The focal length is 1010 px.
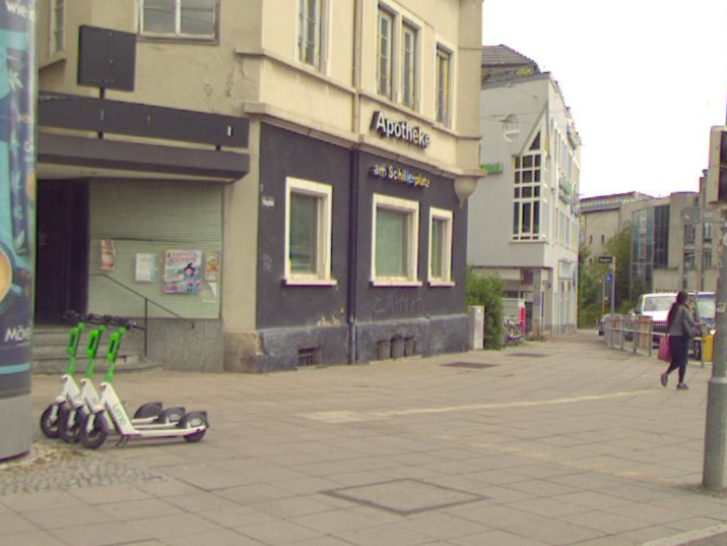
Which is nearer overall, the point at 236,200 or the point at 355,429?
the point at 355,429

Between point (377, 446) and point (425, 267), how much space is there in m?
14.1

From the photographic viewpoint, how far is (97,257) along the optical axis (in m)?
16.0

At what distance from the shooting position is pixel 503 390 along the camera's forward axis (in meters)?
15.1

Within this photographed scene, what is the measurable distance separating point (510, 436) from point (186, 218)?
7.75 m

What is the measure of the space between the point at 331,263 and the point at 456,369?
9.98 ft

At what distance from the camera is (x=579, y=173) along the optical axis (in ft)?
192

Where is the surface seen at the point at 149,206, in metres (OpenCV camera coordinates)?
(-3.41, -1.00, 16.06)

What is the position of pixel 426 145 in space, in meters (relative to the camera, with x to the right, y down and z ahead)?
(1.46, -2.80, 23.15)

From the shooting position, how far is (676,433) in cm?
1054

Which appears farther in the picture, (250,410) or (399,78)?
(399,78)

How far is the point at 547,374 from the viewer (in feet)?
61.6

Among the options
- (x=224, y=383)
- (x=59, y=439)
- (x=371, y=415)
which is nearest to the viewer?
(x=59, y=439)

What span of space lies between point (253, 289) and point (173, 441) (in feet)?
23.6

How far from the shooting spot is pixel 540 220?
4039 centimetres

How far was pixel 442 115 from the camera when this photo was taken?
2529cm

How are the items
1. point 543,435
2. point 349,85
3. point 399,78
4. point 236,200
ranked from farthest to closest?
point 399,78 → point 349,85 → point 236,200 → point 543,435

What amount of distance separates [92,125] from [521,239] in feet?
94.3

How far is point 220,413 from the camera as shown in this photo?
455 inches

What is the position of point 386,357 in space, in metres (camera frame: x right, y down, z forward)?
(0.48, 1.69, 21.00)

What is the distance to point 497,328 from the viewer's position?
29.2 meters

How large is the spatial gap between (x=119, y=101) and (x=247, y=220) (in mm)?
3013

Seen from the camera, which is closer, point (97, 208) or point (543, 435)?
point (543, 435)
